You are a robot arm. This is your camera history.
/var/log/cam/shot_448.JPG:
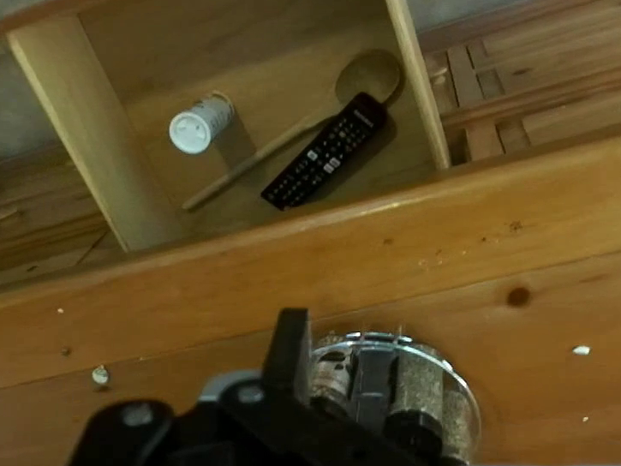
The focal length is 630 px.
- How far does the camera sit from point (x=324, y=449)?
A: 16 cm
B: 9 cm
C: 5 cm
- B
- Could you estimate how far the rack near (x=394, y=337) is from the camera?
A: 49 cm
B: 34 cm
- A
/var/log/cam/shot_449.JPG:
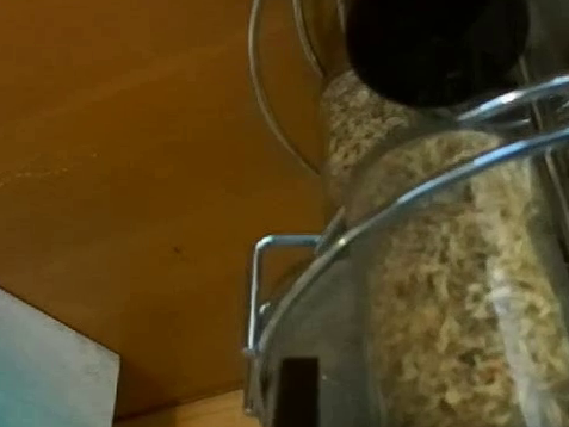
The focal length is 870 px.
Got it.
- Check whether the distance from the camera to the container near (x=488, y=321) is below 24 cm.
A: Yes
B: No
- A
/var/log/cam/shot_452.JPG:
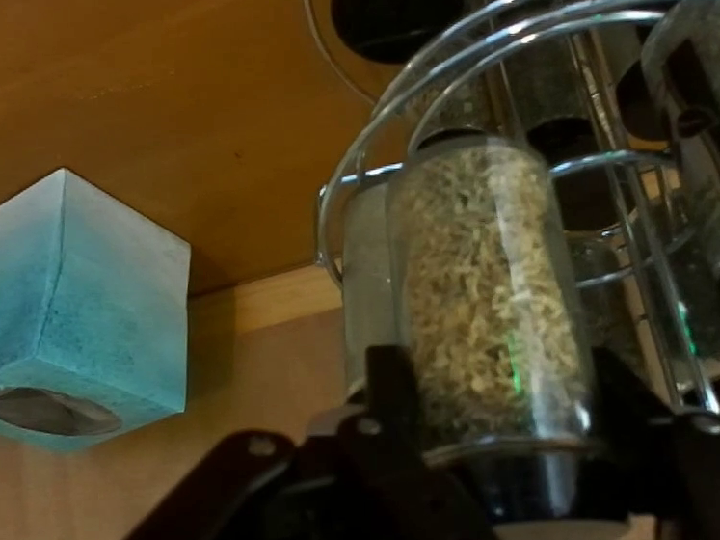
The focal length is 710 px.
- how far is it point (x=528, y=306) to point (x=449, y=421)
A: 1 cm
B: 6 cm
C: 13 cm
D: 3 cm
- D
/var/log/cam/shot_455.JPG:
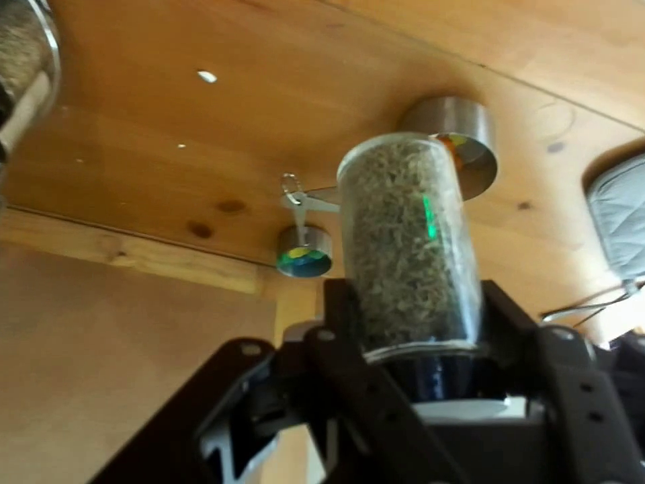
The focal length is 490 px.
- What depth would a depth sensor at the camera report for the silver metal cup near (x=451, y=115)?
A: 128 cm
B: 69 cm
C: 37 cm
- C
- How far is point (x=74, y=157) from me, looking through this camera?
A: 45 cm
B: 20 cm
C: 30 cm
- A
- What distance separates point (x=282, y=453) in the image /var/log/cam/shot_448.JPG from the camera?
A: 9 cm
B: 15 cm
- A
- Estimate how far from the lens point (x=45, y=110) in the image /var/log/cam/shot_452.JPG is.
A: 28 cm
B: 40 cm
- B
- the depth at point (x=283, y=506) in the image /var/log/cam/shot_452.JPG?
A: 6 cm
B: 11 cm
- B
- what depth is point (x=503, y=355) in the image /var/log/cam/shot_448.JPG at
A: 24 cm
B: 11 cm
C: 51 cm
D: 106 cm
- C
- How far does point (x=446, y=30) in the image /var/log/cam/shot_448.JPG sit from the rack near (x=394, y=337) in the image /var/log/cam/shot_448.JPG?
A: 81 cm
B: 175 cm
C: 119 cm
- A
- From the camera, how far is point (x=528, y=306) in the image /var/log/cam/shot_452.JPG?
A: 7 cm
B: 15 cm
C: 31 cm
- B
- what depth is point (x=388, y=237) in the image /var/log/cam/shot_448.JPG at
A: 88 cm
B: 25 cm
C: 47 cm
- C
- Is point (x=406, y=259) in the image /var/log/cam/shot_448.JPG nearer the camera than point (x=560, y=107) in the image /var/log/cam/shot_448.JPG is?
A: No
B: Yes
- B
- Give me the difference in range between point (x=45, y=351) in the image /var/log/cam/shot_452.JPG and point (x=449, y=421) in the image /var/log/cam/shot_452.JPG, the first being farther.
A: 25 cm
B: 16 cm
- A
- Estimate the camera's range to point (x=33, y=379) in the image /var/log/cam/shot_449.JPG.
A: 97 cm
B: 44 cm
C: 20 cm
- B
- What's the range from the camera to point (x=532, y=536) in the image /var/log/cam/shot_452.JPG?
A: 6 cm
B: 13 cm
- B
